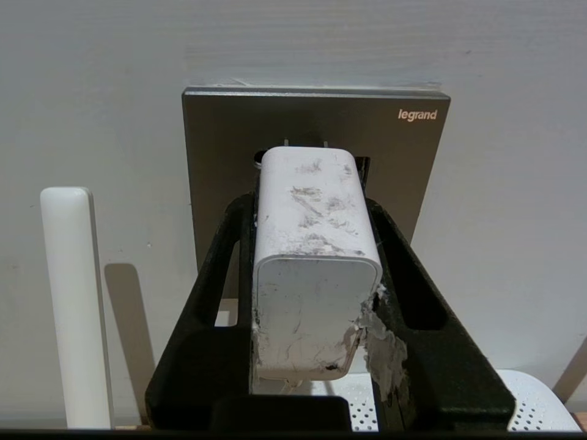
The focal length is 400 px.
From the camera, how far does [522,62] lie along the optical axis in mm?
136

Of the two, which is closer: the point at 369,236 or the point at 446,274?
the point at 369,236

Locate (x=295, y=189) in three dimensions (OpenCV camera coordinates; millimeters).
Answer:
(0, -8, 111)

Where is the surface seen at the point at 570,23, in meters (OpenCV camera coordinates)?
(0.088, -0.063, 0.132)

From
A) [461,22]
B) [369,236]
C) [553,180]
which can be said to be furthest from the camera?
[553,180]

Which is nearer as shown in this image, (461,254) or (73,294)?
(73,294)

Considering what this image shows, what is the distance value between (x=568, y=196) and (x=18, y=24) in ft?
0.675

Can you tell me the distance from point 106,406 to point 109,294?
0.055 meters

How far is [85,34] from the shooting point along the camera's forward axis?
0.117 meters

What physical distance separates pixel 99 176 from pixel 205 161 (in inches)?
1.65

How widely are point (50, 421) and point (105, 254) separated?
120 mm

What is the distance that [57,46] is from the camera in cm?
11.8

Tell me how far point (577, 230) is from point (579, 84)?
2.55 inches

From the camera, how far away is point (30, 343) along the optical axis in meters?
0.176

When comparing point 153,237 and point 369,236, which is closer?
point 369,236

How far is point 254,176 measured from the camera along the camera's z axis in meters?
0.136

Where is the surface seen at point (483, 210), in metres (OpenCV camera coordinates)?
(0.077, -0.004, 0.164)

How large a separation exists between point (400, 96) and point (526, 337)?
151 millimetres

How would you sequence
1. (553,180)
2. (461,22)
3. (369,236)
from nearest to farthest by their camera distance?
(369,236)
(461,22)
(553,180)

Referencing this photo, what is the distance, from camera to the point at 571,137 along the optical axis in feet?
0.500

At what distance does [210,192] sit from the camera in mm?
138

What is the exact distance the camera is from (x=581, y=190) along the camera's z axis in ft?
0.541

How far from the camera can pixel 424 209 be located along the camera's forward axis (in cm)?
16.1
